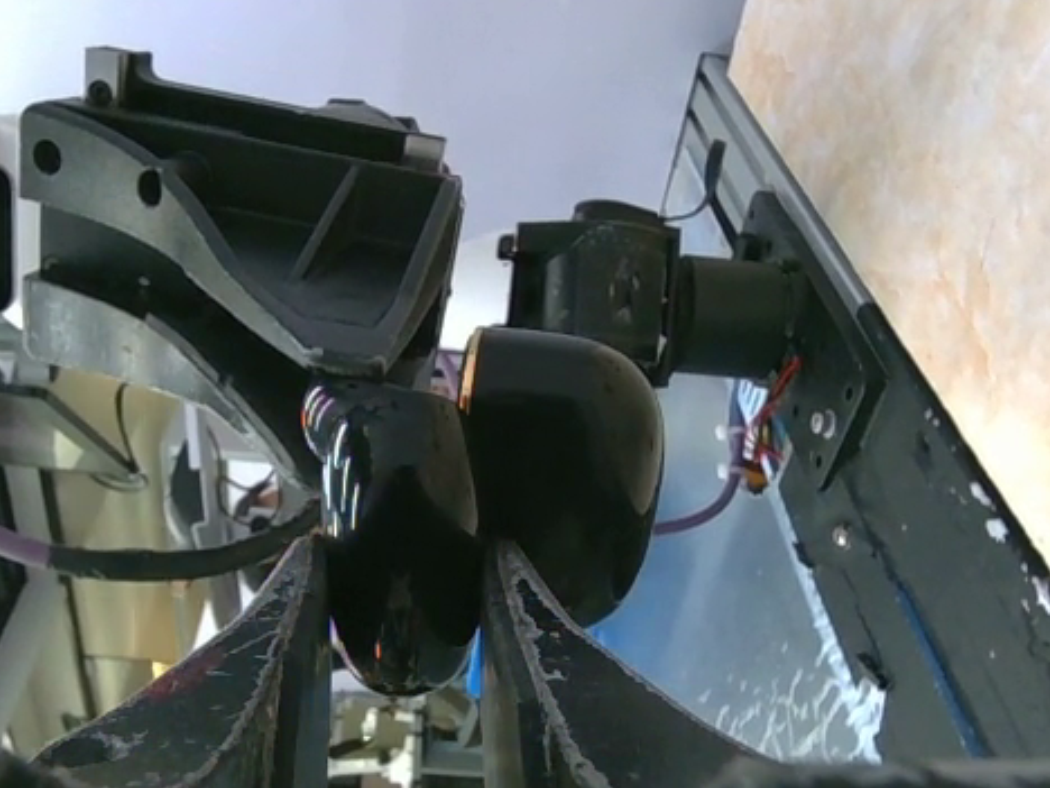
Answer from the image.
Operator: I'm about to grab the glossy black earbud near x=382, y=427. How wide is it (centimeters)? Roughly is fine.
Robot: 2 centimeters
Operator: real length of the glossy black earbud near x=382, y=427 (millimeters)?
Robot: 42 millimeters
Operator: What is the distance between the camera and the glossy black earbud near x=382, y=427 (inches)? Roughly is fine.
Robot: 5 inches
